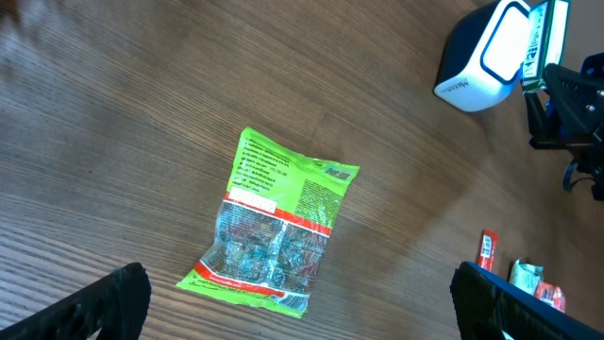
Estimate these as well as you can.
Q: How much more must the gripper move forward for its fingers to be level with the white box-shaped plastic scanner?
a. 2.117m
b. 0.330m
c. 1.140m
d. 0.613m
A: b
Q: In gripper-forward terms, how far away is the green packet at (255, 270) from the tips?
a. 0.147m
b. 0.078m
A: a
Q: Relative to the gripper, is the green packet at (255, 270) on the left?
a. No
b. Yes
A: b
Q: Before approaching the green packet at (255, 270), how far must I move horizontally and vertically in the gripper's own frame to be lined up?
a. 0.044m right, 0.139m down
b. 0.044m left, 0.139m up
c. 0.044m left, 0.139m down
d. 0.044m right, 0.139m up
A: c
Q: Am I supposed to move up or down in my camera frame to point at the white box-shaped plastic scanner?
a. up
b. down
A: a
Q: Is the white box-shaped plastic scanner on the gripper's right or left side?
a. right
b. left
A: a
